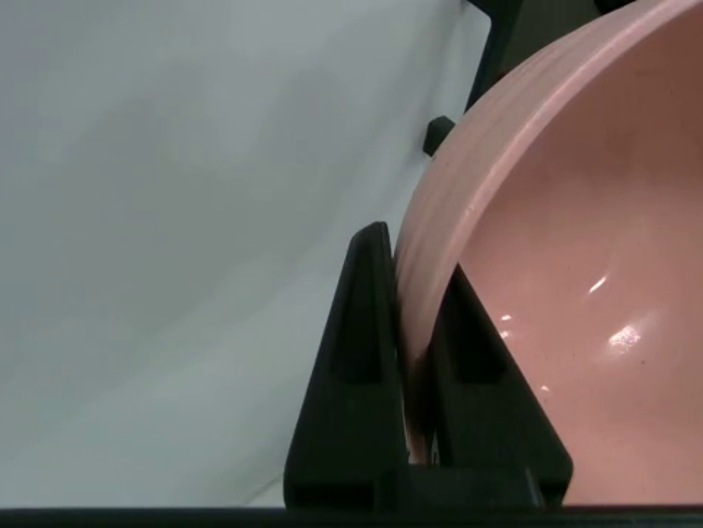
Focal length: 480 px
**What's the camera-distance offset of the spot at <243, 376> beyond the pink bowl seen at <645, 251> (cm)?**
16.3 centimeters

**What's the camera-distance offset of the spot at <153, 134> beyond the spot at <425, 385> (cm)?**
7.7 centimeters

**What's the camera-distance offset of the spot at <270, 335> beyond the spot at <15, 461> (cm)?**
6.7 centimeters

**How far away does the spot at <308, 96> sit from the point where this was shot (cm)?**
18.9 centimeters

**Distance, the pink bowl seen at <645, 251> to the spot at <243, 376> (cm)?**
24.4 centimeters

